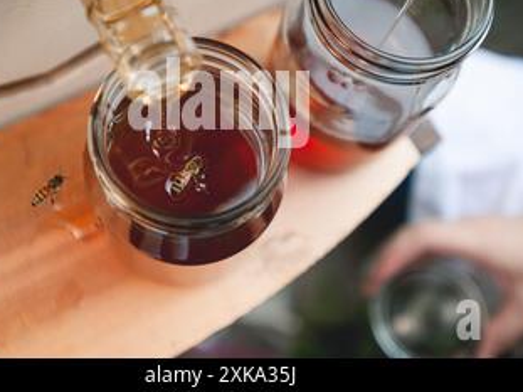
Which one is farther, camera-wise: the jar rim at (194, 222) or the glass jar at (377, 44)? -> The glass jar is further.
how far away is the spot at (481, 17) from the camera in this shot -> Approximately 55.8 cm.
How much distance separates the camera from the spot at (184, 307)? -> About 60.3 cm from the camera.
